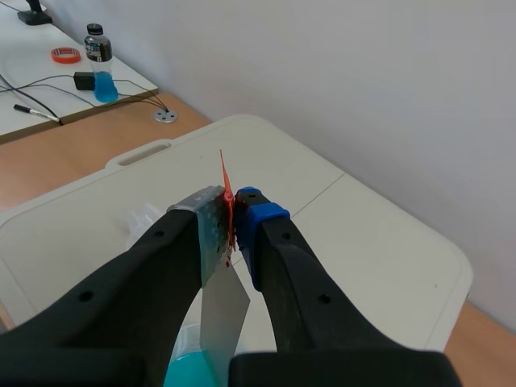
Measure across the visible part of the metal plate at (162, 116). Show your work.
Physical span ≈ 7.1 cm
Edge pixels: (153, 114), (175, 117)
Apparent span = √((175 - 153)² + (117 - 114)²) = 22 px
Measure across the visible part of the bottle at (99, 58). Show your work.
Physical span ≈ 22.6 cm
Edge pixels: (94, 24), (107, 102)
Apparent span = √((107 - 94)² + (102 - 24)²) = 79 px
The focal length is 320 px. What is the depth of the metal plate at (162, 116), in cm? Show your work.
Distance from the camera = focal length × physical span / apparent span = 320 × 7.1 / 22 = 103.3 cm
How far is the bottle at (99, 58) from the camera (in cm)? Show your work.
Distance from the camera = focal length × physical span / apparent span = 320 × 22.6 / 79 = 91.5 cm
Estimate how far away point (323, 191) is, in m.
0.57
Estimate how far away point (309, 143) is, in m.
0.81
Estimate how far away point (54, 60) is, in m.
1.10
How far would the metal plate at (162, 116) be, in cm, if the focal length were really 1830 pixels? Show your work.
Distance from the camera = focal length × physical span / apparent span = 1830 × 7.1 / 22 = 590.6 cm
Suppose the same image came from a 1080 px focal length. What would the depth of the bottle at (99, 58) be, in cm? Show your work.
Distance from the camera = focal length × physical span / apparent span = 1080 × 22.6 / 79 = 309.0 cm
